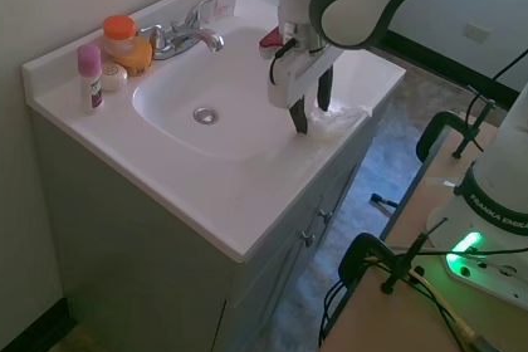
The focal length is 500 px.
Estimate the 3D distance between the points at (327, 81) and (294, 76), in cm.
12.9
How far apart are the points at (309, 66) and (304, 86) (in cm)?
3.3
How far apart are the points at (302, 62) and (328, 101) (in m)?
0.16
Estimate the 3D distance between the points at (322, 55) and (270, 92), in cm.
11.5
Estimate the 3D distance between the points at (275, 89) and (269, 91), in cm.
1.4
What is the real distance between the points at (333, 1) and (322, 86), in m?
0.30
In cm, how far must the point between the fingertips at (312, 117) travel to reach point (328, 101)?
4.3
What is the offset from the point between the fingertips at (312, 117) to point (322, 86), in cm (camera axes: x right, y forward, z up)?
1.6, -0.9, 5.6
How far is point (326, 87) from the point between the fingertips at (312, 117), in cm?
6.0
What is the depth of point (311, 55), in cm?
78.3
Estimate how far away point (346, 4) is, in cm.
59.7
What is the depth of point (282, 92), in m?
0.76
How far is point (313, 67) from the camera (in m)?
0.80
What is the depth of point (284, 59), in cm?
75.0
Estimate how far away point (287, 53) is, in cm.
75.3
